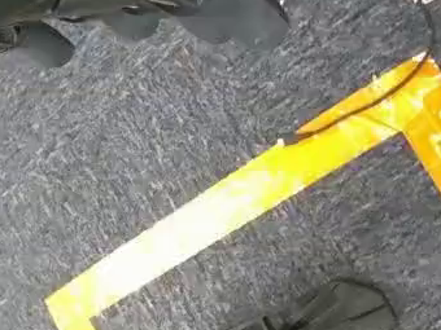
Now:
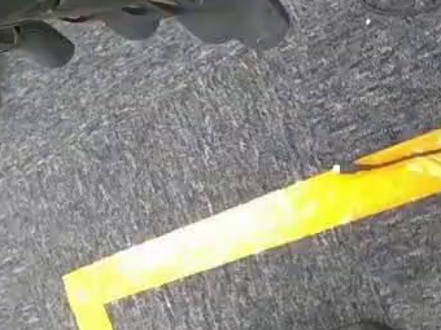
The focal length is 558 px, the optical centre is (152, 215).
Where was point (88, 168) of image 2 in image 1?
[52, 190]
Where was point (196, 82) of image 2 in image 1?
[137, 88]
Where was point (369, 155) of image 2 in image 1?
[307, 124]
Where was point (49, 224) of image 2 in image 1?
[24, 251]
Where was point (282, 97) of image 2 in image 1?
[218, 86]
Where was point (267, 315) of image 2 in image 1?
[245, 294]
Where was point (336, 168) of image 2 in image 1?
[280, 142]
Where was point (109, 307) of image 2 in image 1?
[95, 320]
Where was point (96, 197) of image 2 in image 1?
[64, 216]
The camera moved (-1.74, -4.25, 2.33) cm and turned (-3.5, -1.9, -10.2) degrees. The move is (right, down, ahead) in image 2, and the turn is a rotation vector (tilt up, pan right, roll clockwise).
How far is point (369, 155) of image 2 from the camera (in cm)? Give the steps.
Match in image 1: (307, 124)
Lens distortion: small
Corrected for the turn = (307, 124) rotated by (3.5, 1.9, 10.2) degrees = (346, 119)
Disparity in y = 119 - 155 = -36 px
Pixels from centre = 119 - 215 = -96 px
Depth = (focal length * move down - pixels from centre * move ahead) / disparity = (558 * (-4.25) - (-96) * 2.33) / (-36) = (-2371.5 - (-223.68)) / (-36) = -2147.82 / (-36) = 59.7 cm
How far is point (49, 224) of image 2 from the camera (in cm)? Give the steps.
Match in image 1: (24, 251)
Lens distortion: small
Corrected for the turn = (24, 251) rotated by (3.5, 1.9, 10.2) degrees = (42, 196)
Disparity in y = 196 - 224 = -28 px
Pixels from centre = 196 - 215 = -19 px
Depth = (focal length * move down - pixels from centre * move ahead) / disparity = (558 * (-4.25) - (-19) * 2.33) / (-28) = (-2371.5 - (-44.27)) / (-28) = -2327.23 / (-28) = 83.1 cm
